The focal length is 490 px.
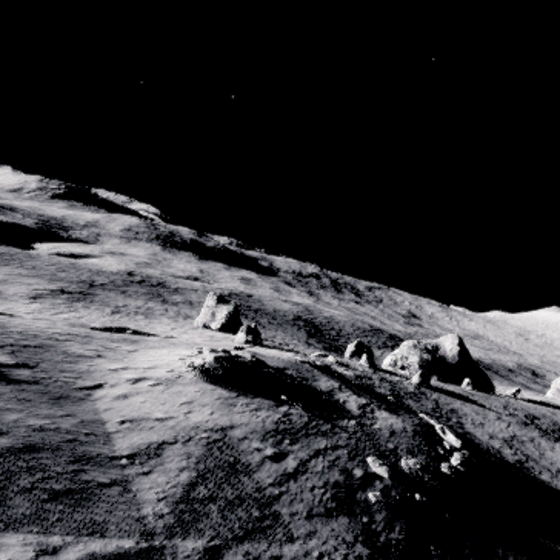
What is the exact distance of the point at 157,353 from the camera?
82.6 feet

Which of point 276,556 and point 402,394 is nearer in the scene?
point 276,556

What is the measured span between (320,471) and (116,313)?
48715mm

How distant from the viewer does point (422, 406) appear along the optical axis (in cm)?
3284

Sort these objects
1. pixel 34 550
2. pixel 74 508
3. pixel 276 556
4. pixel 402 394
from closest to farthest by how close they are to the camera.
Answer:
1. pixel 34 550
2. pixel 74 508
3. pixel 276 556
4. pixel 402 394

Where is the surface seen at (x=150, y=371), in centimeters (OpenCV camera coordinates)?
(-525, 392, 2045)

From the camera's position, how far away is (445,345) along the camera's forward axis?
2412 inches

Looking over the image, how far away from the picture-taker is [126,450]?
44.3ft

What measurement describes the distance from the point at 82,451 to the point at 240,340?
118 feet

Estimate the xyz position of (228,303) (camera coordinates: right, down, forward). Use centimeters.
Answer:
(-615, 349, 6250)

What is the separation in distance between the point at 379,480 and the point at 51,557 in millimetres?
11417

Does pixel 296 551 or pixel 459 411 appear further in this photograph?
pixel 459 411

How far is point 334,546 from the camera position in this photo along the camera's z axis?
12.0 metres

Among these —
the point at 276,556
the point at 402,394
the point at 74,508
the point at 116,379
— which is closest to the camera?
the point at 74,508

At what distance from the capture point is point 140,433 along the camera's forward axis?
48.2ft

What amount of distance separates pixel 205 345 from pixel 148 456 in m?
20.8

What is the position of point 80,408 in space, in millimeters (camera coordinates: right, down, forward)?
(-6052, 4075, 15345)

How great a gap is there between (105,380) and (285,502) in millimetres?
8569

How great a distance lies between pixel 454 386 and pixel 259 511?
45.0 metres

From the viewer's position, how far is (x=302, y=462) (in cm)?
1584

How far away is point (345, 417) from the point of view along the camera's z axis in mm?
21022

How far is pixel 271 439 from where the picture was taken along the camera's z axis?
55.0 feet
